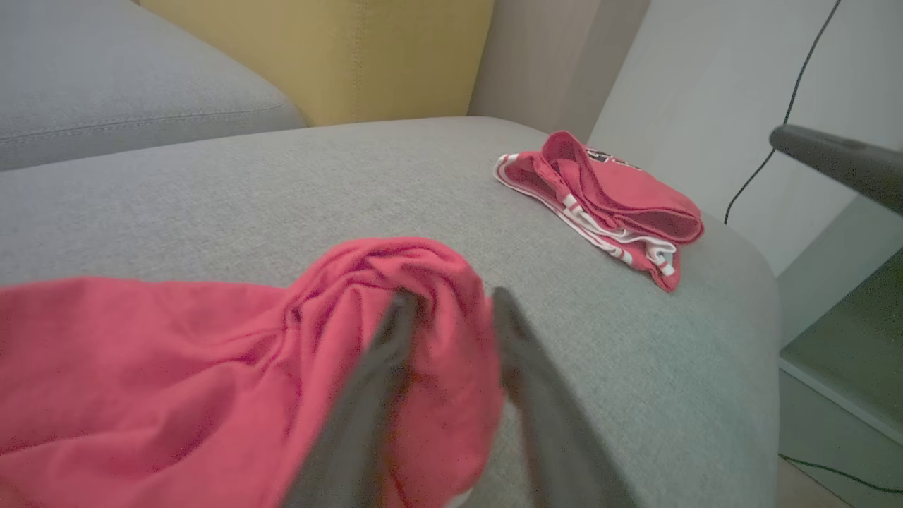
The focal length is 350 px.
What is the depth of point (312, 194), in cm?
25.7
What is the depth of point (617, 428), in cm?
16.5
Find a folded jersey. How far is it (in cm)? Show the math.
Location: (621, 191)
Edges: (581, 234), (625, 164)
Apparent size = √((625 − 581)² + (234 − 164)²) = 83 px
True size ≈ 7.0 cm
Depth = focal length × true size / apparent size = 350 × 7.0 / 83 = 29.5 cm
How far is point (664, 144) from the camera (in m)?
0.764
